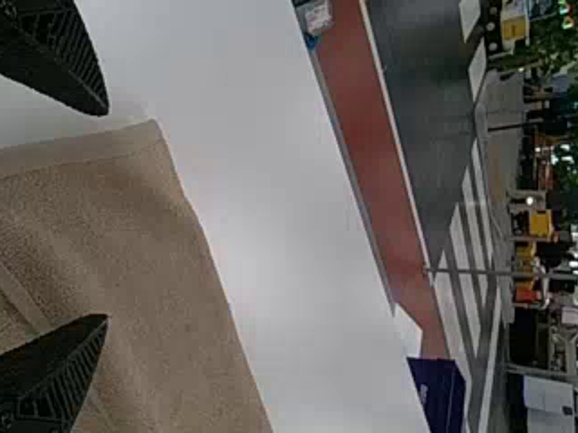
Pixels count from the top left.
Question: Looking at this photo, is the spot at x=465, y=202 farther from the camera than the spot at x=197, y=91? Format: JSON
Answer: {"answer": true}

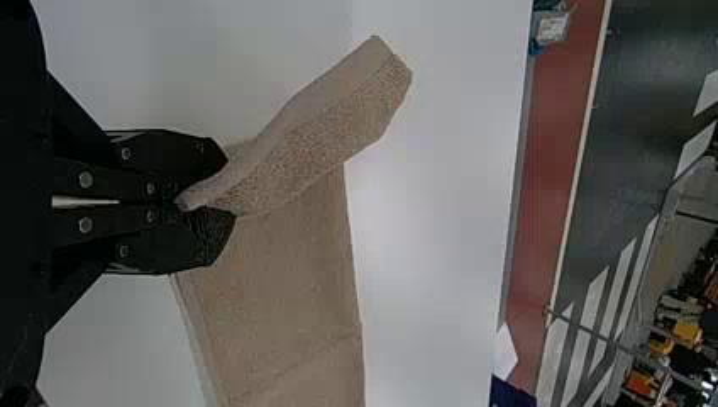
Question: Looking at this photo, is the spot at x=656, y=163 farther from the camera than the spot at x=315, y=26? Format: JSON
Answer: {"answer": true}

